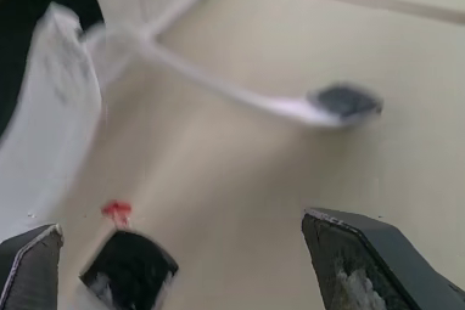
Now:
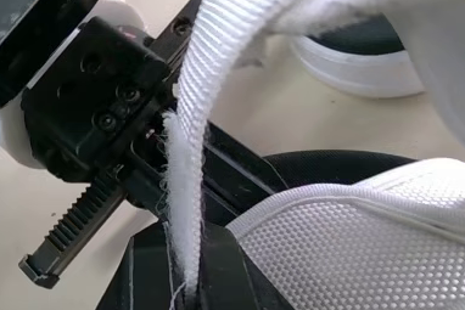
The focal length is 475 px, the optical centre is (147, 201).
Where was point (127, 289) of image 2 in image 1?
on the gripper
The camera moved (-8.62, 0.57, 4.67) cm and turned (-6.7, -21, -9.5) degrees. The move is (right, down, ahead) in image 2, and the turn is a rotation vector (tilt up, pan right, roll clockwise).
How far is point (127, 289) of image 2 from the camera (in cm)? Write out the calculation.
Match in image 1: it moves with the camera, so can't triangulate
Estimated depth: about 7.1 cm
